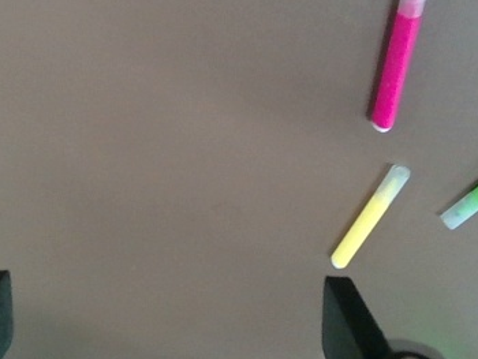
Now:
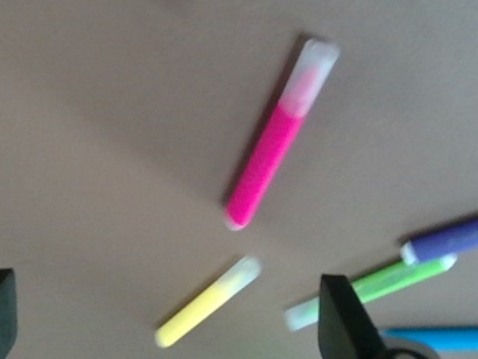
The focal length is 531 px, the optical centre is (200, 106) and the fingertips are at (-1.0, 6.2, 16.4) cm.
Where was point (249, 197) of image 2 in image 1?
[389, 99]
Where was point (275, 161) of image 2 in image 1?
[404, 62]
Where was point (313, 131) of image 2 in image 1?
[429, 31]
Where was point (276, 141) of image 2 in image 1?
[402, 44]
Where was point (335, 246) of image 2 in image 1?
[471, 137]
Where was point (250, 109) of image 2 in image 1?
[376, 25]
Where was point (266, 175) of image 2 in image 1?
[399, 76]
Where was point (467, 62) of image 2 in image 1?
out of view
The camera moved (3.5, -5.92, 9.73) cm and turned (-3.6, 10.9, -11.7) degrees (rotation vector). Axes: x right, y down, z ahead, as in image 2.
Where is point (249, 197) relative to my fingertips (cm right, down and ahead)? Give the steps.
In image 1: (389, 99)
Lens distortion: small
Without the rotation = (389, 99) rotated by (3.6, -10.9, 11.7) degrees = (283, 94)
Disparity in y = 94 − 197 = -103 px
Pixels from centre = 94 − 106 = -12 px
Depth = (focal length × move down − pixels from centre × move ahead) ÷ disparity = (531 × (-5.92) − (-12) × 9.73) ÷ (-103) = (-3143.52 − (-116.76)) ÷ (-103) = -3026.76 ÷ (-103) = 29.4 cm
Right of the camera = (x − centre x) × depth ÷ focal length = (249 − 200) × 29.4 ÷ 531 = 2.7 cm
Down from the camera = (y − centre y) × depth ÷ focal length = (197 − 106) × 29.4 ÷ 531 = 5.0 cm
Offset = (right, down, depth) − fingertips = (2.7, 5.0, 29.4) − (-1.0, 6.2, 16.4) = (3.7, -1.2, 13.0) cm
Between the fingers? no
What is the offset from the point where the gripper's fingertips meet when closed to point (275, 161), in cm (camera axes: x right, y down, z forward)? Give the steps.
In image 1: (404, 62)
Lens distortion: small
Without the rotation = (404, 62) rotated by (3.6, -10.9, 11.7) degrees = (304, 62)
Disparity in y = 62 − 161 = -99 px
Pixels from centre = 62 − 106 = -44 px
Depth = (focal length × move down − pixels from centre × move ahead) ÷ disparity = (531 × (-5.92) − (-44) × 9.73) ÷ (-99) = (-3143.52 − (-428.12)) ÷ (-99) = -2715.4 ÷ (-99) = 27.4 cm
Right of the camera = (x − centre x) × depth ÷ focal length = (275 − 200) × 27.4 ÷ 531 = 3.9 cm
Down from the camera = (y − centre y) × depth ÷ focal length = (161 − 106) × 27.4 ÷ 531 = 2.8 cm
Offset = (right, down, depth) − fingertips = (3.9, 2.8, 27.4) − (-1.0, 6.2, 16.4) = (4.9, -3.4, 11.0) cm
Between the fingers? no
